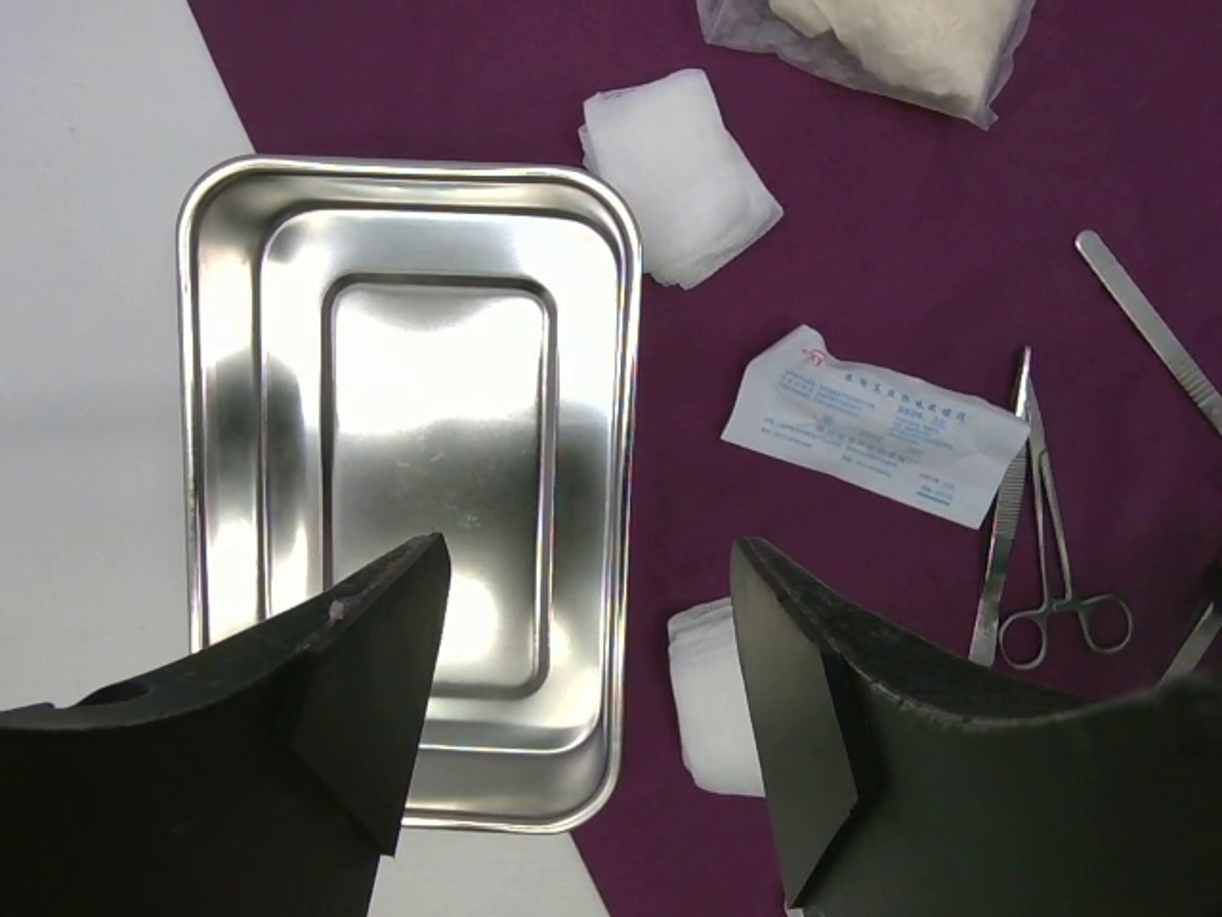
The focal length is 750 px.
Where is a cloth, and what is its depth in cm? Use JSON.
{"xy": [707, 677], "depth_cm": 30.0}
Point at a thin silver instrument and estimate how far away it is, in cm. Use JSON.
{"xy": [1093, 249], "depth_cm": 29.1}
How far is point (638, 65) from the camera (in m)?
0.283
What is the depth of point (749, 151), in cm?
28.7
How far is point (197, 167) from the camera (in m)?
0.289
